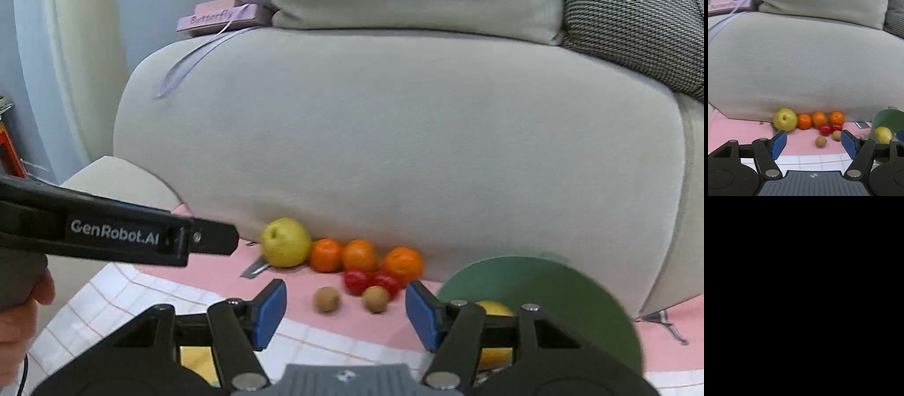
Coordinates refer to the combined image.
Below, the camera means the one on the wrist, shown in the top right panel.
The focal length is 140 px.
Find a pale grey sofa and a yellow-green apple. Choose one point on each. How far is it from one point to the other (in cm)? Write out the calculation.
Pale grey sofa: at (804, 64), depth ≈ 32.5 cm
Yellow-green apple: at (785, 120), depth ≈ 31.8 cm
Gap in the image plane ≈ 13.7 cm
Depth gap = 32.5 - 31.8 = 0.7 cm
Straight-line distance = sqrt(gap in the image plane^2 + depth gap^2) = sqrt(13.7^2 + 0.7^2) = 13.7 cm
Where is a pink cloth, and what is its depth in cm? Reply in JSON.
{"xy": [742, 134], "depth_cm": 31.1}
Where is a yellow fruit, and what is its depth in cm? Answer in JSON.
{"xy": [884, 134], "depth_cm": 29.5}
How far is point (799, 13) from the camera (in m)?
0.31
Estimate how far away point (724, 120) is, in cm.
33.4
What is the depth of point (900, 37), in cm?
39.4
